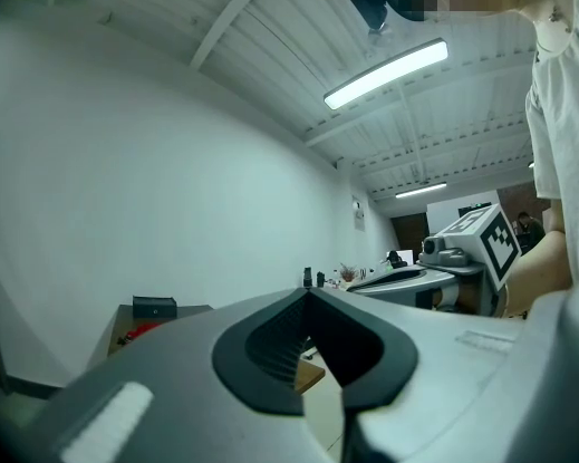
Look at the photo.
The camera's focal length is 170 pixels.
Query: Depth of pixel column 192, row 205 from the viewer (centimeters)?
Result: 111.2
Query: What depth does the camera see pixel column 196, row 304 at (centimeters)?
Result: 108.1
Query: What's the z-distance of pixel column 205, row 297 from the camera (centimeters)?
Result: 113.3
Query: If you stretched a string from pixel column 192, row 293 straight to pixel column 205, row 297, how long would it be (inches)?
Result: 4.0
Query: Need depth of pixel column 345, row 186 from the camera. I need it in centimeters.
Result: 262.4
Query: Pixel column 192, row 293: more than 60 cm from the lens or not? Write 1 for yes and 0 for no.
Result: 1
